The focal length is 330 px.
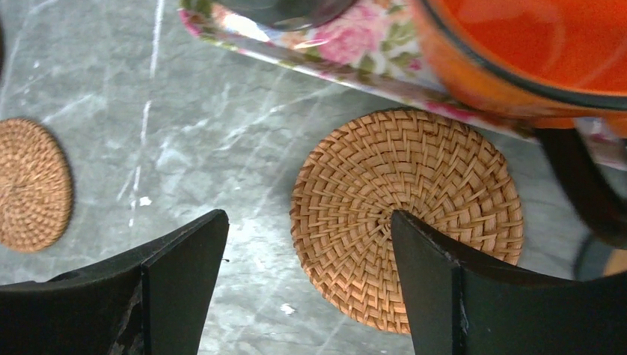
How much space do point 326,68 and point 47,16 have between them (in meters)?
0.207

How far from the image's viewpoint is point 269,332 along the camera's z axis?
0.613 feet

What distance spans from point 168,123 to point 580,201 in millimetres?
201

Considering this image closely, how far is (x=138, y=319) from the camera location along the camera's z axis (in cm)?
7.9

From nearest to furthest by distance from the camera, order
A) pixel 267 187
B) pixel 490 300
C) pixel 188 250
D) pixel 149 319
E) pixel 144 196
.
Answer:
pixel 490 300 < pixel 149 319 < pixel 188 250 < pixel 267 187 < pixel 144 196

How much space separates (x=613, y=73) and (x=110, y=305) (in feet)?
0.589

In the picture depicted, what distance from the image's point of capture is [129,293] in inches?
2.97

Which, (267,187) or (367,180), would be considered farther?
(267,187)

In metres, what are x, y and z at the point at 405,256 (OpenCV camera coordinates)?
(0.035, 0.030, 0.121)

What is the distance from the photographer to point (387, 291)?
0.155m

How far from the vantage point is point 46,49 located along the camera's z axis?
22.4cm

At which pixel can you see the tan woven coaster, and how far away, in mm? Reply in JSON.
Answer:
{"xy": [417, 174], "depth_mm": 148}

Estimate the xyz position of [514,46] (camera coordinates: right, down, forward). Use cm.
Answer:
(8.3, -5.4, 13.1)

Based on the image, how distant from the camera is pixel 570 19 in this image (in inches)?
4.90

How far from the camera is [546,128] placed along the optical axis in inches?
4.62

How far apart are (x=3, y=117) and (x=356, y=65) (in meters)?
0.267

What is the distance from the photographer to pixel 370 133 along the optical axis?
15.5 cm

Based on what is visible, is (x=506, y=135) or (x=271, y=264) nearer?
(x=506, y=135)

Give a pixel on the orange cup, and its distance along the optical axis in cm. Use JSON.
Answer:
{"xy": [521, 57], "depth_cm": 13.0}
